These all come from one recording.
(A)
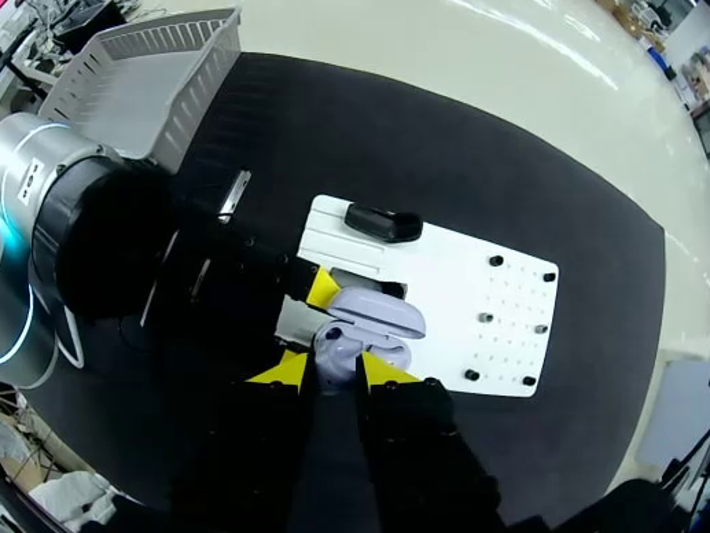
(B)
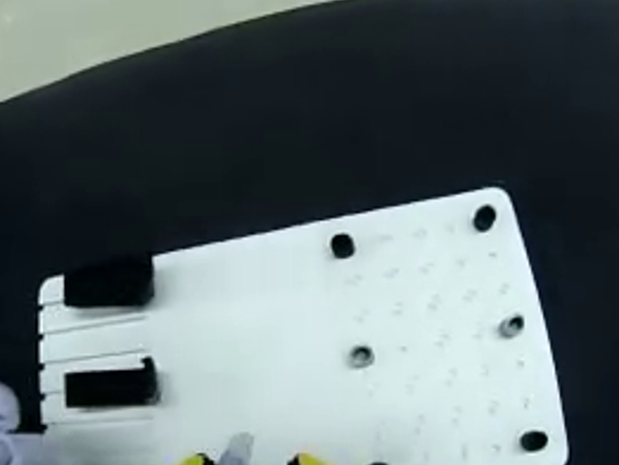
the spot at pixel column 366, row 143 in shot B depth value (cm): 30.4
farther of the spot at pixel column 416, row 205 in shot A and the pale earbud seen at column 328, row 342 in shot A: spot at pixel column 416, row 205 in shot A
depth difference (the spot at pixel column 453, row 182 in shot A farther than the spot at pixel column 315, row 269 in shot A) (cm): 15.5
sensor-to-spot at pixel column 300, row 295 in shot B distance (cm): 26.9
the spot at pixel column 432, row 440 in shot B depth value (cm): 23.0
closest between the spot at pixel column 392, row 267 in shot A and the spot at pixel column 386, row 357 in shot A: spot at pixel column 386, row 357 in shot A
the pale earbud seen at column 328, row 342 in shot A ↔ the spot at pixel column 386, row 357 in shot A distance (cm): 2.9
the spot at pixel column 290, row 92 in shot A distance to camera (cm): 30.1
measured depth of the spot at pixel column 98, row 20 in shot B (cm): 157.0
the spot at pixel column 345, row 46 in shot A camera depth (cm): 32.9
